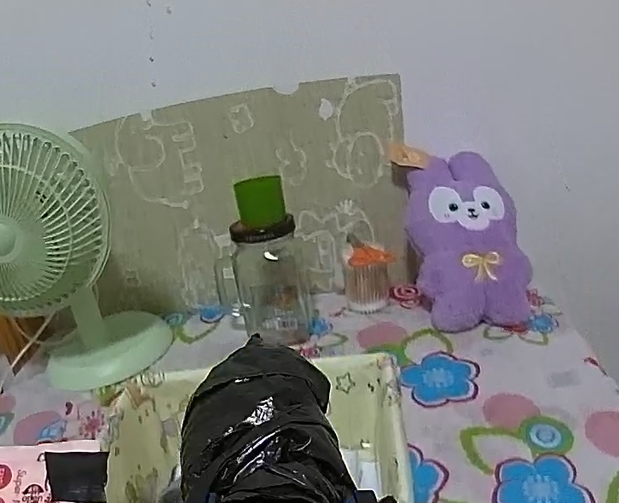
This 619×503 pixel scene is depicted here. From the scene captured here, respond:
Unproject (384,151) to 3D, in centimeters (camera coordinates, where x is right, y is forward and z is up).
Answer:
(9.5, 66.4, 13.1)

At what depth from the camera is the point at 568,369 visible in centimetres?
47.2

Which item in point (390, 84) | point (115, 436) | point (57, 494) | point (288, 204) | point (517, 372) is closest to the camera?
point (57, 494)

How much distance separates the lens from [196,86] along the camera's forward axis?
63.6 cm

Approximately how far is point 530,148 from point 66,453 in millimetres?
670

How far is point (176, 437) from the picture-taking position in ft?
1.258

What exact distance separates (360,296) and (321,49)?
0.313m

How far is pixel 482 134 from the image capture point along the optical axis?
653mm

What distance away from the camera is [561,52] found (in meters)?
0.611

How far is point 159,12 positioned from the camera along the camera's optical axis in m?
0.603

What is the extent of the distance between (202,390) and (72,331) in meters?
0.660

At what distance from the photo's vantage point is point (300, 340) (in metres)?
0.592

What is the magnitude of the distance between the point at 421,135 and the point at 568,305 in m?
0.337

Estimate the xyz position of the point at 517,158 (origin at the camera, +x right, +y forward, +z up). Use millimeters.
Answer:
(274, 661, 135)

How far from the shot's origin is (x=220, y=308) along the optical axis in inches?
28.09

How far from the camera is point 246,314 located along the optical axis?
58.1 centimetres

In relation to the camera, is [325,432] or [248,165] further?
[248,165]

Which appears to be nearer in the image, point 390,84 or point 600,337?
point 390,84

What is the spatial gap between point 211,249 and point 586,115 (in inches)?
21.60

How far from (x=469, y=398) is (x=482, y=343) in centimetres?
10.3

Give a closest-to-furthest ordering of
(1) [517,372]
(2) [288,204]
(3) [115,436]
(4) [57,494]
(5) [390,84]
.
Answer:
(4) [57,494] → (3) [115,436] → (1) [517,372] → (5) [390,84] → (2) [288,204]

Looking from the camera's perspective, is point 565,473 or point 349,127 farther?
point 349,127

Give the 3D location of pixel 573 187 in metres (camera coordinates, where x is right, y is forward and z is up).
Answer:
(0.366, 0.671, 0.105)
